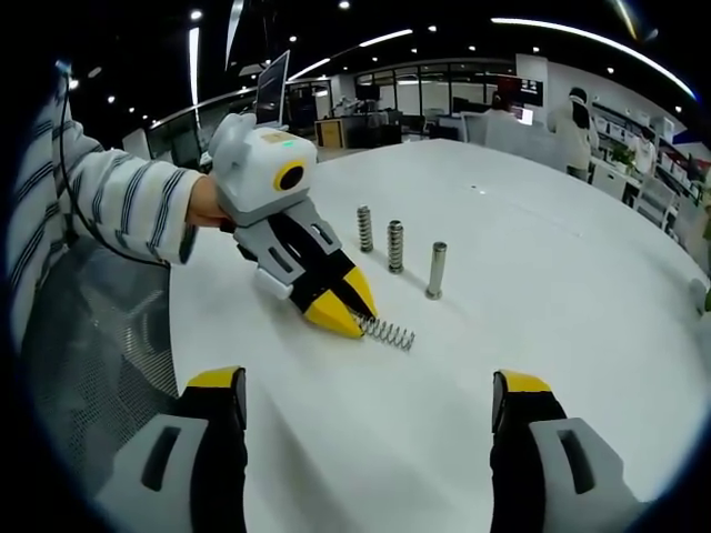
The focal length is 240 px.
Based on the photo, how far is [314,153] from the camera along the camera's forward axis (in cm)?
16.4

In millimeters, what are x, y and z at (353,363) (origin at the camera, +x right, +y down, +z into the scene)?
(-9, 74, 177)

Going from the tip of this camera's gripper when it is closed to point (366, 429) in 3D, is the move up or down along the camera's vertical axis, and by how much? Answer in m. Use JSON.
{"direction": "down", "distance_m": 0.046}

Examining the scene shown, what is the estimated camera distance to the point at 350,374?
0.170m

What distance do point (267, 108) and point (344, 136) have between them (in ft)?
13.758

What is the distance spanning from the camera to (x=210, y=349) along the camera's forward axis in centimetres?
19.1

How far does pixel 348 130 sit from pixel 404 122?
51.08 inches

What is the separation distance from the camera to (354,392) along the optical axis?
0.158 metres

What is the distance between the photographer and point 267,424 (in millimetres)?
137

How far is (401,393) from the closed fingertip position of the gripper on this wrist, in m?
0.045

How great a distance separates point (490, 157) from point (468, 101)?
471.3 centimetres

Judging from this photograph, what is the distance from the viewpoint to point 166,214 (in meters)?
0.165

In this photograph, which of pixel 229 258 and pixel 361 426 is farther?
pixel 229 258

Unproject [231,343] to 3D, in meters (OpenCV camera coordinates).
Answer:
(-0.131, 0.071, 0.197)

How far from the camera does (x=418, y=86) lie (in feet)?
13.694

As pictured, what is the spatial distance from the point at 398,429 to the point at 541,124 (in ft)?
11.895

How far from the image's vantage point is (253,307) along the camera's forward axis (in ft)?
0.765

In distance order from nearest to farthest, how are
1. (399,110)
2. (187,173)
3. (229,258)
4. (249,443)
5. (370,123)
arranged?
1. (249,443)
2. (187,173)
3. (229,258)
4. (370,123)
5. (399,110)

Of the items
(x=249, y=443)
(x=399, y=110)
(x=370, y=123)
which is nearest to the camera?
(x=249, y=443)

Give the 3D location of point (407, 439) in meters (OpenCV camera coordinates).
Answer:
(0.028, 0.112, 0.126)

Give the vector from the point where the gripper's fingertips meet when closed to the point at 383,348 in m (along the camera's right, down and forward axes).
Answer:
(0.011, 0.002, 0.061)

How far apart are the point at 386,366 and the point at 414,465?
82mm

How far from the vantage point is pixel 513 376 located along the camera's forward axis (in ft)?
0.247

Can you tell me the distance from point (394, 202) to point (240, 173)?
1.005ft

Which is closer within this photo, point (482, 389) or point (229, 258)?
point (482, 389)

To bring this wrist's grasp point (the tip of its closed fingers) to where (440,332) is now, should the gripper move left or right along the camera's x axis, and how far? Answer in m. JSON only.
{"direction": "right", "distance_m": 0.061}

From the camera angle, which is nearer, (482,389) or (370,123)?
(482,389)
